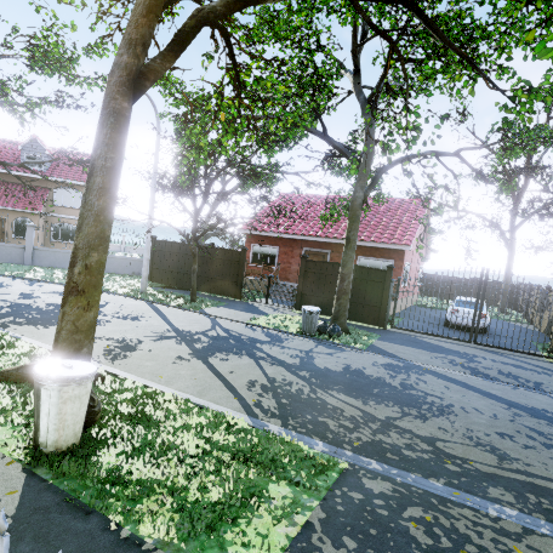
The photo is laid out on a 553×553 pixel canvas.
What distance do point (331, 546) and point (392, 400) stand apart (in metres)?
4.79

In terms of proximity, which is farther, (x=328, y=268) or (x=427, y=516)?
(x=328, y=268)

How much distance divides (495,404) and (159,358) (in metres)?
7.50

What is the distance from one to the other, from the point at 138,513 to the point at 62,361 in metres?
2.10

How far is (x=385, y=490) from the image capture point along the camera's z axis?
4.63 m

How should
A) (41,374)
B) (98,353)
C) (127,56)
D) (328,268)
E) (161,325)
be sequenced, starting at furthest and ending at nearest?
(328,268)
(161,325)
(98,353)
(127,56)
(41,374)

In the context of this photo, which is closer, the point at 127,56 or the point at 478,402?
the point at 127,56

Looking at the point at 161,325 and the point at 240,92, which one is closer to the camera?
the point at 240,92

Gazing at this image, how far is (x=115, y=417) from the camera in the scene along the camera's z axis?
534 centimetres

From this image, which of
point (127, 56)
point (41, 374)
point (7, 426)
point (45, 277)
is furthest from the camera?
point (45, 277)

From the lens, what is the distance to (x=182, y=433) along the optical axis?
518 centimetres

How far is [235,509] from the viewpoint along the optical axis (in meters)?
3.79

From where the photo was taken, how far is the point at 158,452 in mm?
4636

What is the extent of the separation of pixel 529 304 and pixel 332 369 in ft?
77.8

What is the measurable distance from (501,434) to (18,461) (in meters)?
7.37

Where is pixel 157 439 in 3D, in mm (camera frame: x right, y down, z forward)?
(-1521, 2073, 4794)

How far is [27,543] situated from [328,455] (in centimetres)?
363

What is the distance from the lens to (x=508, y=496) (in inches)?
194

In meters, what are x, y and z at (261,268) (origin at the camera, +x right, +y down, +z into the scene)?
(-0.94, -0.42, 22.76)

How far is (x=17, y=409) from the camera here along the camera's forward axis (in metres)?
5.13

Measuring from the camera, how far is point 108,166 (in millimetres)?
5923

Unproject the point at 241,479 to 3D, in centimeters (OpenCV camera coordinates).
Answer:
(-39, 226, 422)

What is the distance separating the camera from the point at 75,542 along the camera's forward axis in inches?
120
